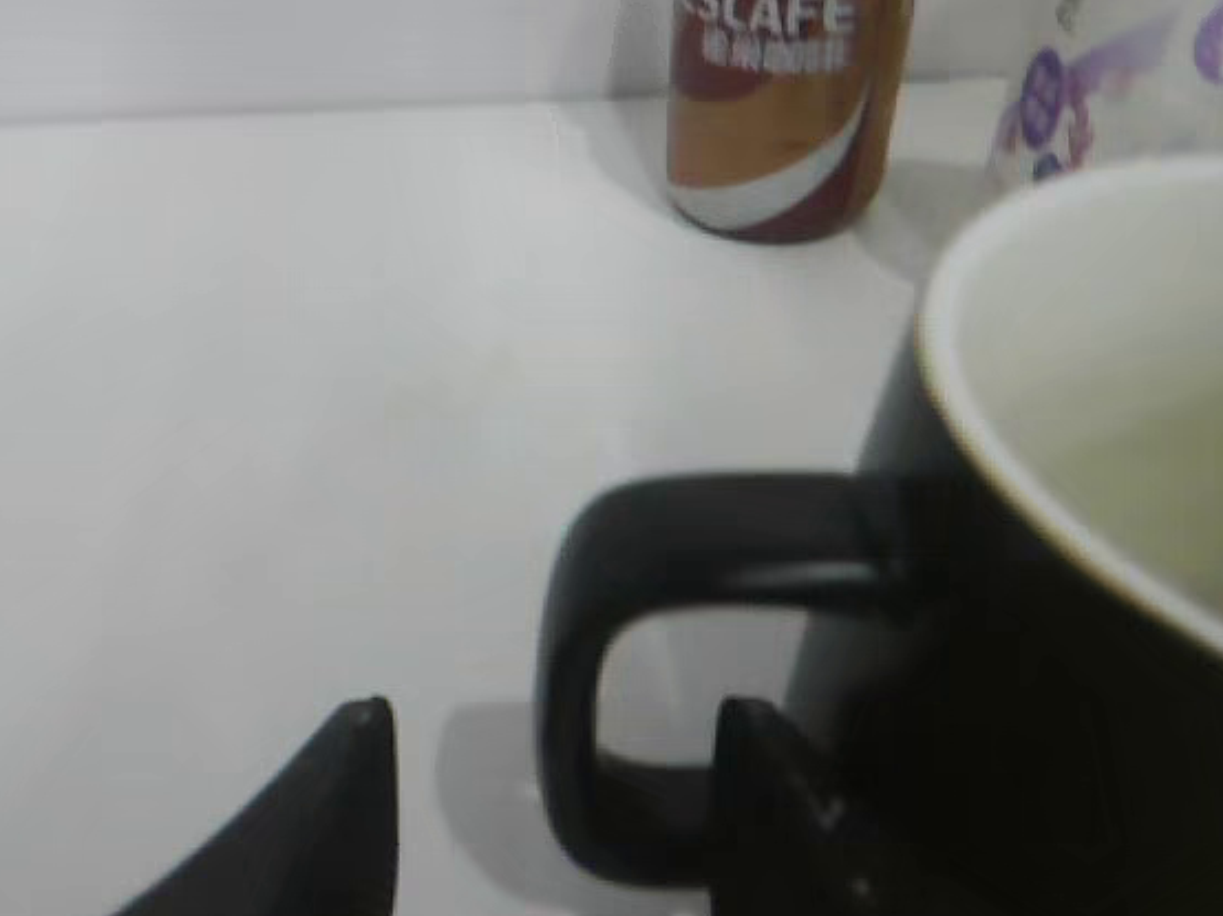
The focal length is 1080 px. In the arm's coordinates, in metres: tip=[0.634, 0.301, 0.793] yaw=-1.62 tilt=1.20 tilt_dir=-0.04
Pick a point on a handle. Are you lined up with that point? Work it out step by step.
Handle: pixel (813, 541)
Where the gripper would land if lowered vertically: (550, 809)
Gap right in the image ≈ 0.023 m
Gap up in the image ≈ 0.001 m
Image right, in the arm's axes = (cos(yaw), sin(yaw)) = (cos(-1.62), sin(-1.62)) = (-0.049, -0.999)
Image up, in the arm's axes = (-sin(yaw), cos(yaw)) = (0.999, -0.049)
Move = gap right × image right + gap up × image up = 0.023 × (-0.049, -0.999) + 0.001 × (0.999, -0.049) = (0.000, -0.023) m
Goal = tip + move = (0.634, 0.301) + (0.000, -0.023) = (0.634, 0.278) m
Distance to move = √(0.000² + (-0.023)²) = 0.023 m
Lined up (within 0.02 m)? 0.023 ≥ 0.02, so no
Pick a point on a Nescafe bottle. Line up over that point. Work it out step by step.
Nescafe bottle: pixel (782, 104)
Where the gripper would land if lowered vertically: (550, 809)
Gap right in the image ≈ 0.055 m
Gap up in the image ≈ 0.179 m
Image right, in the arm's axes = (cos(yaw), sin(yaw)) = (cos(-1.62), sin(-1.62)) = (-0.049, -0.999)
Image up, in the arm's axes = (-sin(yaw), cos(yaw)) = (0.999, -0.049)
Move = gap right × image right + gap up × image up = 0.055 × (-0.049, -0.999) + 0.179 × (0.999, -0.049) = (0.176, -0.064) m
Goal = tip + move = (0.634, 0.301) + (0.176, -0.064) = (0.810, 0.237) m
Distance to move = √(0.176² + (-0.064)²) = 0.187 m
Lined up already (within 0.02 m)? 0.187 ≥ 0.02, so no
